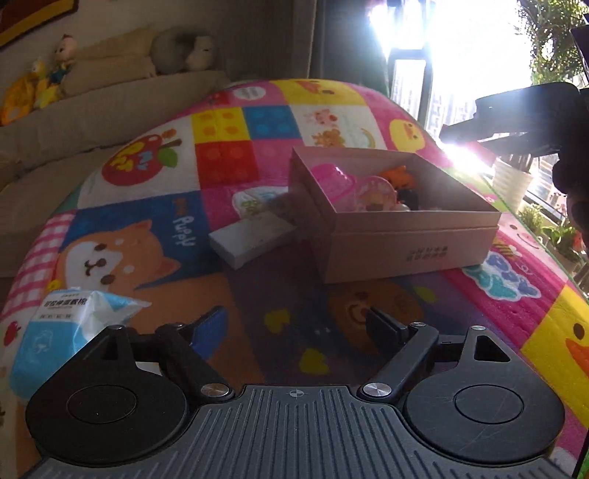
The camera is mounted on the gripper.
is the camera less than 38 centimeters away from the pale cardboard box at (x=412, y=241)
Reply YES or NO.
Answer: YES
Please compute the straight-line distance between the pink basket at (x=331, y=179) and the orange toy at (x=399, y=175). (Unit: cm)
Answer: Straight line: 12.1 centimeters.
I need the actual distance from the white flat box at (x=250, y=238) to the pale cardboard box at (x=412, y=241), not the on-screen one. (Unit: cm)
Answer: Around 15.0 centimeters, point to point.
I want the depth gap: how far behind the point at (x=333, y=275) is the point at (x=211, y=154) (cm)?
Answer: Roughly 19.3 centimeters.
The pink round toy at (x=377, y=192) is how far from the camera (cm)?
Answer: Roughly 31.5 centimeters from the viewpoint.
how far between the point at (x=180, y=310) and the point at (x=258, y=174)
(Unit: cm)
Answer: The distance is about 29.0 centimeters.
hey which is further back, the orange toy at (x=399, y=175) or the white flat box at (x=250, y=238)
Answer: The orange toy is the more distant one.
